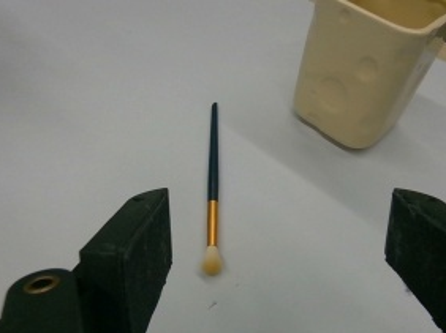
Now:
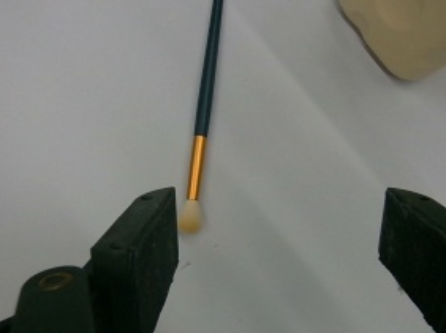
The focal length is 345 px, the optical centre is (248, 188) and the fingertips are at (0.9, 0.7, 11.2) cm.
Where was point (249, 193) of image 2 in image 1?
[258, 240]
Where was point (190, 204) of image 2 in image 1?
[211, 249]
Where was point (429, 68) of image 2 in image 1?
[370, 134]
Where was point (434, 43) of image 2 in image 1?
[364, 111]
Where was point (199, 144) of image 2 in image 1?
[212, 206]
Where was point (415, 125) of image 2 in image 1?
[379, 179]
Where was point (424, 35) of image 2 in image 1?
[356, 109]
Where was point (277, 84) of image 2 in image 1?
[266, 165]
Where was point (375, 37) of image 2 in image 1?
[327, 124]
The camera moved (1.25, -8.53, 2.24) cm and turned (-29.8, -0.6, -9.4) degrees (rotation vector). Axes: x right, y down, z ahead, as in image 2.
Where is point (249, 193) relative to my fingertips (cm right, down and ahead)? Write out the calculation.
In image 1: (258, 240)
Lens distortion: small
Without the rotation = (258, 240) rotated by (29.8, 0.6, 9.4) degrees = (269, 56)
Disparity in y = 56 - 193 = -137 px
Pixels from centre = 56 - 188 = -132 px
Depth = (focal length * move down - pixels from centre * move ahead) / disparity = (345 * (-8.53) - (-132) * 2.24) / (-137) = (-2942.85 - (-295.68)) / (-137) = -2647.17 / (-137) = 19.3 cm
Right of the camera = (x - centre x) * depth / focal length = (249 - 248) * 19.3 / 345 = 0.1 cm
Down from the camera = (y - centre y) * depth / focal length = (193 - 188) * 19.3 / 345 = 0.3 cm
Offset = (right, down, depth) - fingertips = (0.1, 0.3, 19.3) - (0.9, 0.7, 11.2) = (-0.8, -0.4, 8.1) cm
Would the fingertips close on that exact spot? no
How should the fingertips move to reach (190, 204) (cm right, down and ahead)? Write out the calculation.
In image 1: (211, 249)
Lens distortion: small
Without the rotation = (211, 249) rotated by (29.8, 0.6, 9.4) degrees = (219, 58)
Disparity in y = 58 - 204 = -146 px
Pixels from centre = 58 - 188 = -130 px
Depth = (focal length * move down - pixels from centre * move ahead) / disparity = (345 * (-8.53) - (-130) * 2.24) / (-146) = (-2942.85 - (-291.2)) / (-146) = -2651.65 / (-146) = 18.2 cm
Right of the camera = (x - centre x) * depth / focal length = (190 - 248) * 18.2 / 345 = -3.1 cm
Down from the camera = (y - centre y) * depth / focal length = (204 - 188) * 18.2 / 345 = 0.8 cm
Offset = (right, down, depth) - fingertips = (-3.1, 0.8, 18.2) - (0.9, 0.7, 11.2) = (-4.0, 0.1, 7.0) cm
Would the fingertips close on that exact spot? no
